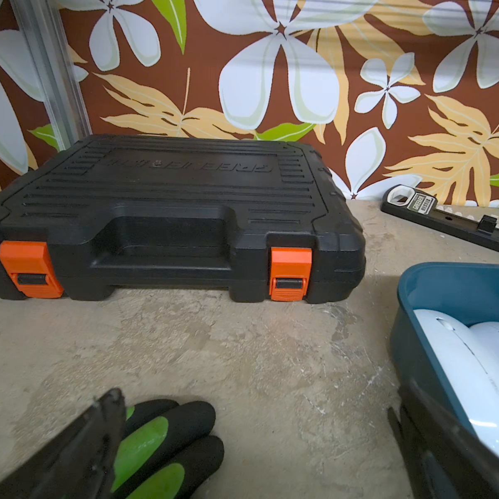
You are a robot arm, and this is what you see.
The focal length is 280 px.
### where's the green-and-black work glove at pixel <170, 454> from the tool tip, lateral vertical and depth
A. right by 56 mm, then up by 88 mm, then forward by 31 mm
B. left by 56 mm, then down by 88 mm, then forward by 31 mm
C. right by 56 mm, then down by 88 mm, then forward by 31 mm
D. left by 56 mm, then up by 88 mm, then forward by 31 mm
B

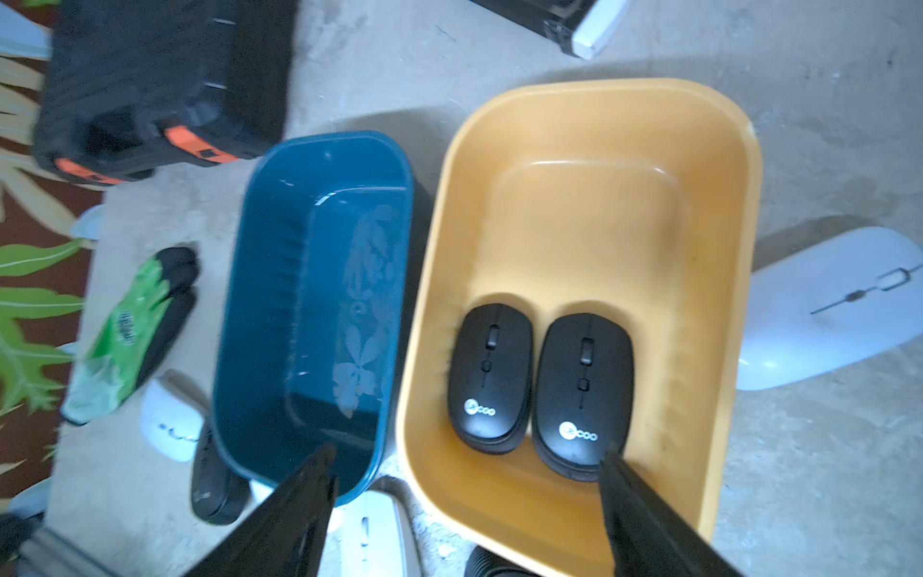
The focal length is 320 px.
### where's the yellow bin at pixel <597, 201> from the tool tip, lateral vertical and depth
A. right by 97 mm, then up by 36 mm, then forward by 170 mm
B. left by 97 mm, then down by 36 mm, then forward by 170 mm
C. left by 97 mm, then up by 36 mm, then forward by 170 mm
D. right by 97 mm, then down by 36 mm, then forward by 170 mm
A

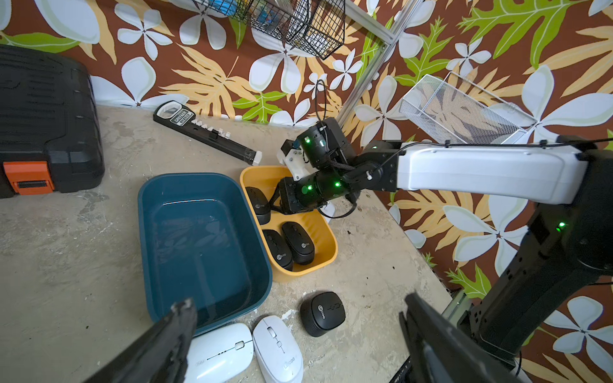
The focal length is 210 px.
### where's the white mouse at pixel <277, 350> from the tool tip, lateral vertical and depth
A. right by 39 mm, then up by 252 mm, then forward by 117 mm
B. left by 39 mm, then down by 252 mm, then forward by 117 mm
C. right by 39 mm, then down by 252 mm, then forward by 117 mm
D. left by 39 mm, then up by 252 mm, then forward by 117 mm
B

